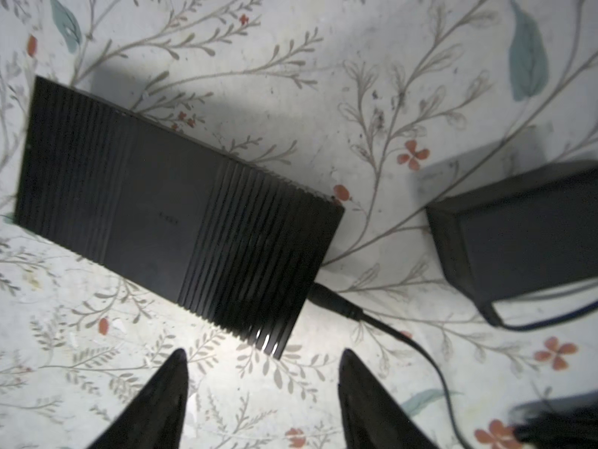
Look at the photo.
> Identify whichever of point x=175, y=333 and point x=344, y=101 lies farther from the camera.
point x=175, y=333
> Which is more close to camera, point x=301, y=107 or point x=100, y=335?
point x=301, y=107
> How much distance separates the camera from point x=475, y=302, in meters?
0.10 m
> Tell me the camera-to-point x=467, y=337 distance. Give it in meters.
0.13 m
